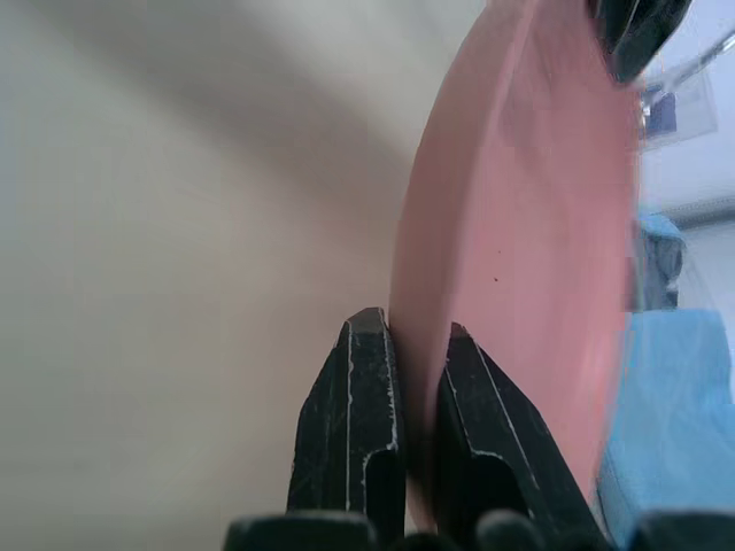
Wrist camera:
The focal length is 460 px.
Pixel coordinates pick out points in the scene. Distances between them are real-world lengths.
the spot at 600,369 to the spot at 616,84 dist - 4.9 inches
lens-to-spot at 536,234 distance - 6.1 inches
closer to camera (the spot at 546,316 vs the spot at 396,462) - The spot at 396,462
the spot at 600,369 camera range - 8.3 inches
